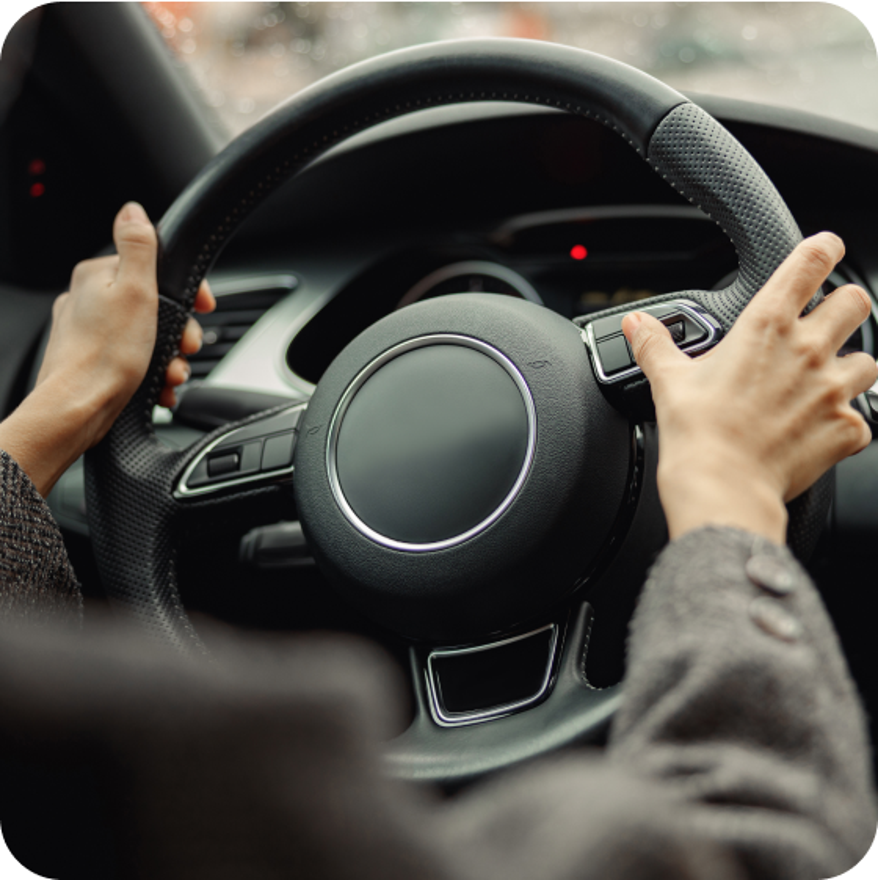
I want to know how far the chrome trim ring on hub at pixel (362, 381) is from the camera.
59 cm.

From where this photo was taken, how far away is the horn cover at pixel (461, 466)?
55 cm or so.

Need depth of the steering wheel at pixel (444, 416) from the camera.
Maybe 56 cm.

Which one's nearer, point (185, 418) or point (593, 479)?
It looks like point (593, 479) is nearer.

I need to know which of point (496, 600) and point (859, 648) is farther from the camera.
Point (859, 648).

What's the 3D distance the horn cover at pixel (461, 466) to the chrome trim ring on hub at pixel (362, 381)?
Close to 8 cm.

